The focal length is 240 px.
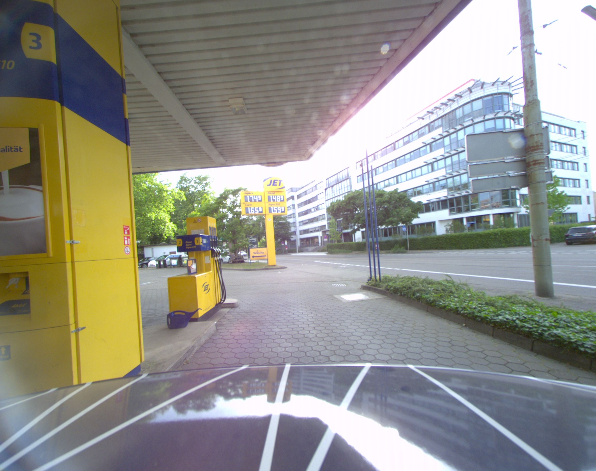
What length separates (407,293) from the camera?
6250 mm

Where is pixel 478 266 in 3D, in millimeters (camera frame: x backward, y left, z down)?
(-13713, -10088, 1776)

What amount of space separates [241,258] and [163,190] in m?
17.5

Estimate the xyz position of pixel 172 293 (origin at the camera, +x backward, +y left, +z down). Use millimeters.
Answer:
(-4448, 2434, 1120)

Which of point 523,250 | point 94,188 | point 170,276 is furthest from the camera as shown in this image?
point 523,250

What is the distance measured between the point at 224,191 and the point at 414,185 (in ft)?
105

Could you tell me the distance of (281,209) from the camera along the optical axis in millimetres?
21305

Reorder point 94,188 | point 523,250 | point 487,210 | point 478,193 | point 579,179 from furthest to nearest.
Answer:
point 579,179 > point 487,210 > point 523,250 > point 478,193 > point 94,188

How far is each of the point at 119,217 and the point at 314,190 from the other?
71736 millimetres

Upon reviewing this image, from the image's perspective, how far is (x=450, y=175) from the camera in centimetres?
3615

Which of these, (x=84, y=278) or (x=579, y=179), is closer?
(x=84, y=278)

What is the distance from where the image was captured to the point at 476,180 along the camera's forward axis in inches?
256

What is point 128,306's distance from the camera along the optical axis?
96.7 inches

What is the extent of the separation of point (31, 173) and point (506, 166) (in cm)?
894

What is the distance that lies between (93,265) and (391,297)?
21.7 ft

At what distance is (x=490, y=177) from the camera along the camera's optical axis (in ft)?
21.4

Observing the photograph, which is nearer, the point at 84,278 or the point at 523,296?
the point at 84,278

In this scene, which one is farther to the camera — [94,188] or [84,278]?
[94,188]

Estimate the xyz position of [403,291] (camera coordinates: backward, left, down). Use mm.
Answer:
(-6366, -2763, 1474)

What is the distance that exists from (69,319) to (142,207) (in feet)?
127

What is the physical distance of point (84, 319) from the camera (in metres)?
2.00

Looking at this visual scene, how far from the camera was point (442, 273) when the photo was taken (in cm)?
1265

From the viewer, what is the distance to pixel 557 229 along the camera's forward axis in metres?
25.7
